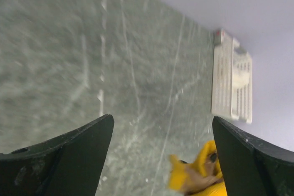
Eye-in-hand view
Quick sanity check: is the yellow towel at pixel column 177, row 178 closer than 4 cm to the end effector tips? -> Nope
